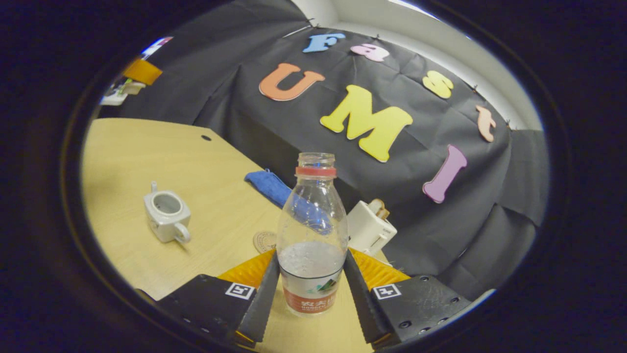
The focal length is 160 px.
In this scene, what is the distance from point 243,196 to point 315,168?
0.359m

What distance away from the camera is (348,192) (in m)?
0.649

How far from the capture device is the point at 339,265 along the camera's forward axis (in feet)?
0.336

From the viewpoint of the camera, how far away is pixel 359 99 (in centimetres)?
63.0

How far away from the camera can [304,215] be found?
0.102 meters

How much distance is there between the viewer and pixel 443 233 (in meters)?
0.505

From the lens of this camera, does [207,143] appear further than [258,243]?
Yes

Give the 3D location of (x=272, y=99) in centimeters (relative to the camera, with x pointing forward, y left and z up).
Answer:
(72.4, 22.8, 49.5)

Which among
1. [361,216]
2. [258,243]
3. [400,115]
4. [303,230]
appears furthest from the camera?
[400,115]

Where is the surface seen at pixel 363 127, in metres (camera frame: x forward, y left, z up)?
(0.627, -0.211, 0.258)

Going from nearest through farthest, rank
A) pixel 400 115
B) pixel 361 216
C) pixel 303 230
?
pixel 303 230 → pixel 361 216 → pixel 400 115

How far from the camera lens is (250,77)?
743 millimetres

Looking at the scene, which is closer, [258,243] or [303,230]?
[303,230]

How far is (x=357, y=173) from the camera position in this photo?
63.1 cm

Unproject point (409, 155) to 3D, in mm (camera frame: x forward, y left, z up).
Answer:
(575, -405, 120)

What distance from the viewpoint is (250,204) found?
0.384 meters

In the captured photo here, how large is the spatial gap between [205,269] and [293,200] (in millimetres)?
186

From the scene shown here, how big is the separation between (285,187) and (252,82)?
2.630 ft

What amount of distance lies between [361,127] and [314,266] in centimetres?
65.9

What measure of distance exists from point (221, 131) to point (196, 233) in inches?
33.93

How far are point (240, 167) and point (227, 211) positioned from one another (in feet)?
1.032

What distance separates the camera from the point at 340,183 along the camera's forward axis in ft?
2.144

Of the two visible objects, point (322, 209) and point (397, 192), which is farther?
point (397, 192)
